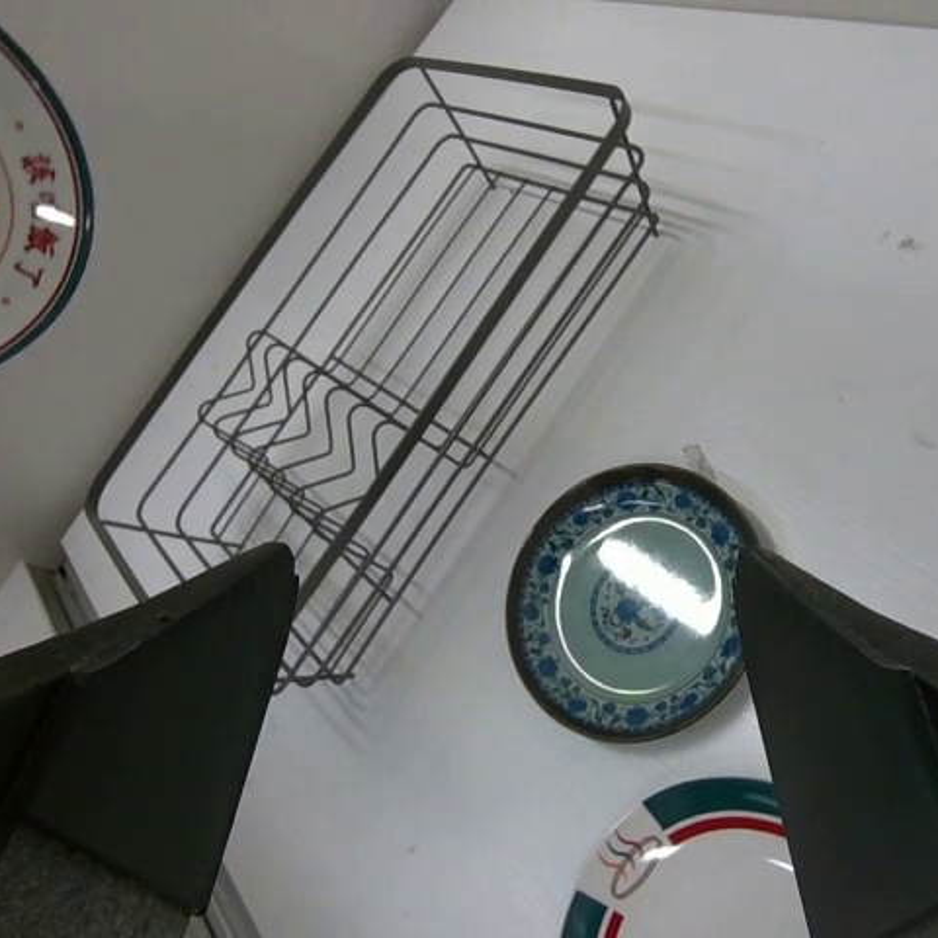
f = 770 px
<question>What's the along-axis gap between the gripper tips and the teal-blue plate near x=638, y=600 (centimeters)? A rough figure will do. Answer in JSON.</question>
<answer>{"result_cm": 13}</answer>
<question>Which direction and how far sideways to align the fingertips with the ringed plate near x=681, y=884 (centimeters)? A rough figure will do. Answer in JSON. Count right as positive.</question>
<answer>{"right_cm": 7}</answer>
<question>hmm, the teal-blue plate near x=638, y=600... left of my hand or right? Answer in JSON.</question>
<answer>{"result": "right"}</answer>
